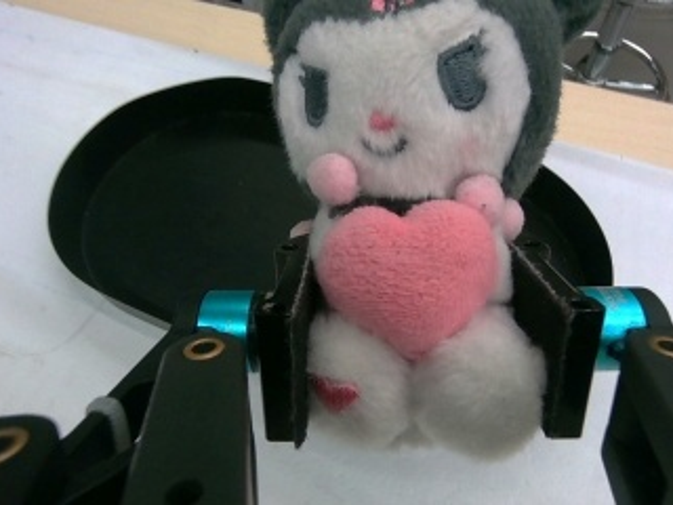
The small plush toy located at (402, 200) lies at a distance from the surface at (299, 81) of about three centimetres.
The range from the camera to the small plush toy located at (402, 200) is eight centimetres.
From the lens, the surface at (493, 131) is about eight centimetres away.
The camera depth at the surface at (339, 367) is eight centimetres.
The surface at (196, 304) and the surface at (535, 112) sit about seven centimetres from each other.
The surface at (299, 81) lies at roughly eight centimetres from the camera.
Straight-line distance, the surface at (613, 310) to the surface at (272, 388): six centimetres.
The surface at (196, 304) appears at a camera distance of eight centimetres.
